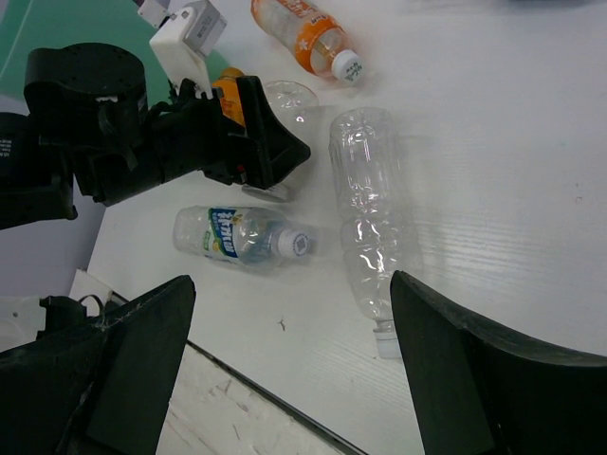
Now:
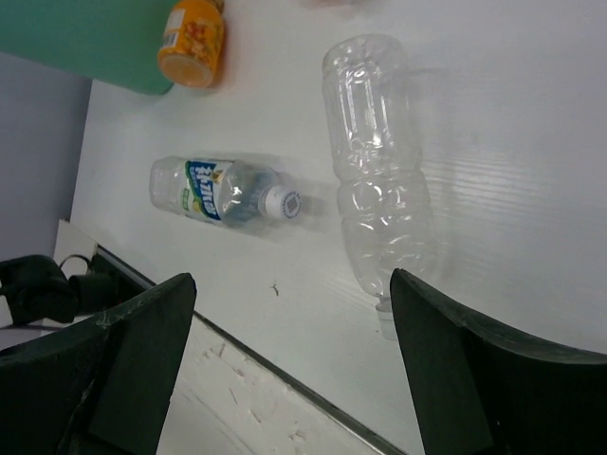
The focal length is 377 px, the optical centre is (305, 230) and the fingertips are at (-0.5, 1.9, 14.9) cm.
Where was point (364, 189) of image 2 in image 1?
[363, 224]
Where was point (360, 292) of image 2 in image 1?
[360, 319]
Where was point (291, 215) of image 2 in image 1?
[300, 253]
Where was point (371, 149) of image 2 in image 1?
[368, 192]
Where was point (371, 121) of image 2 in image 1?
[368, 172]
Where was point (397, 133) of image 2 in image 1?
[390, 182]
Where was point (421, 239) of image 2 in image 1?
[411, 269]
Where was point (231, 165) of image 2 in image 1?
[249, 211]
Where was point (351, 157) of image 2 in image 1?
[352, 199]
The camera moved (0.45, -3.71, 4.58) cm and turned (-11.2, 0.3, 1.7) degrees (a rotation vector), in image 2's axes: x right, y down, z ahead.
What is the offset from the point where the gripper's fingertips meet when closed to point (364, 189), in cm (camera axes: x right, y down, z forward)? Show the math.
In image 1: (363, 224)
Lens distortion: small
Corrected for the turn = (363, 224) rotated by (11.2, -0.3, -1.7) degrees = (361, 147)
Parallax in y = 147 - 189 = -42 px
Pixels from centre = 147 - 230 = -83 px
Depth = (focal length · move down - pixels from centre · move ahead) / parallax = (377 · (-3.71) - (-83) · 4.58) / (-42) = (-1398.67 - (-380.14)) / (-42) = -1018.53 / (-42) = 24.3 cm
Right of the camera = (x - centre x) · depth / focal length = (364 - 305) · 24.3 / 377 = 3.8 cm
Down from the camera = (y - centre y) · depth / focal length = (189 - 230) · 24.3 / 377 = -2.6 cm
Offset = (right, down, depth) - fingertips = (3.8, -2.6, 24.3) - (-0.5, 1.9, 14.9) = (4.3, -4.5, 9.4) cm
Between the fingers? no
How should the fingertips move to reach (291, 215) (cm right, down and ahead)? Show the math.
In image 1: (300, 253)
Lens distortion: small
Corrected for the turn = (300, 253) rotated by (11.2, -0.3, -1.7) degrees = (298, 179)
Parallax in y = 179 - 215 = -36 px
Pixels from centre = 179 - 230 = -51 px
Depth = (focal length · move down - pixels from centre · move ahead) / parallax = (377 · (-3.71) - (-51) · 4.58) / (-36) = (-1398.67 - (-233.58)) / (-36) = -1165.09 / (-36) = 32.4 cm
Right of the camera = (x - centre x) · depth / focal length = (291 - 305) · 32.4 / 377 = -1.2 cm
Down from the camera = (y - centre y) · depth / focal length = (215 - 230) · 32.4 / 377 = -1.3 cm
Offset = (right, down, depth) - fingertips = (-1.2, -1.3, 32.4) - (-0.5, 1.9, 14.9) = (-0.7, -3.2, 17.5) cm
Between the fingers? no
